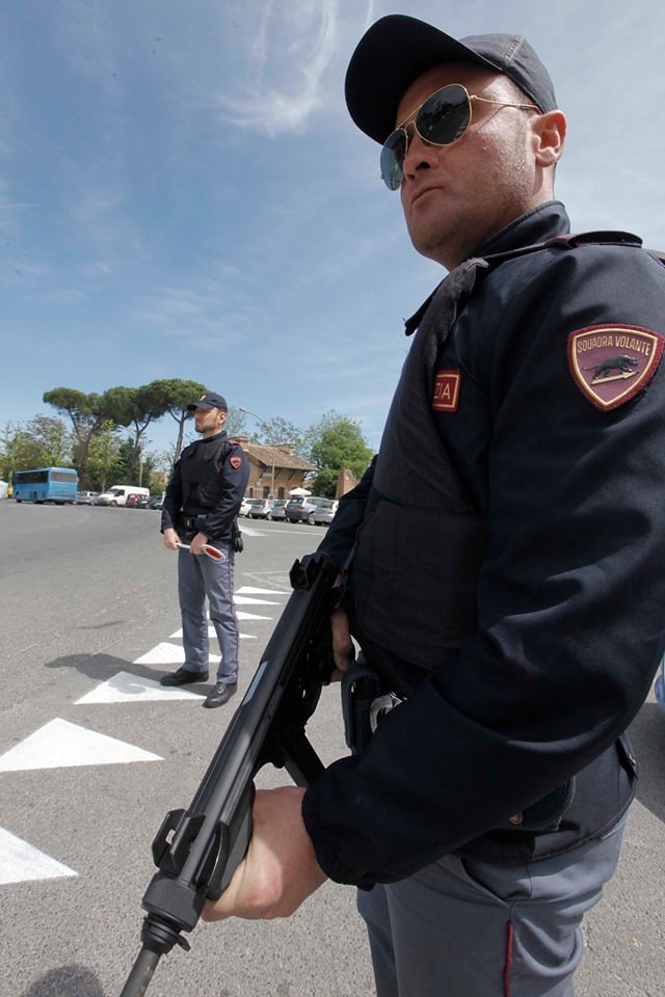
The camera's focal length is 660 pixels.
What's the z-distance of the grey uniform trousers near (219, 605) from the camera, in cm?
363.0 cm.
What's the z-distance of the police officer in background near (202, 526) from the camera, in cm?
364.3 cm.
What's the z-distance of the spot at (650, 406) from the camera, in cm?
77.4 cm.
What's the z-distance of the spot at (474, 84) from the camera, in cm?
112.7 cm.
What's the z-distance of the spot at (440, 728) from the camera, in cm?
78.7 cm.
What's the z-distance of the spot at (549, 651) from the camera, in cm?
74.7 cm.
